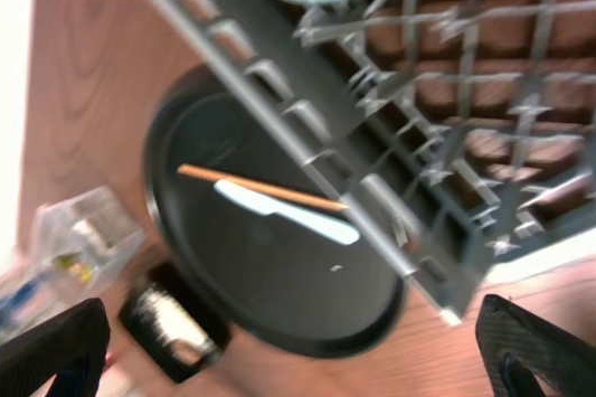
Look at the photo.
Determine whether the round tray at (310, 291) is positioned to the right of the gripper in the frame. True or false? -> True
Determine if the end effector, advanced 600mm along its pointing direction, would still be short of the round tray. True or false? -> False
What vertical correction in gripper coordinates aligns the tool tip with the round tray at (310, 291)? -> Down by 218mm
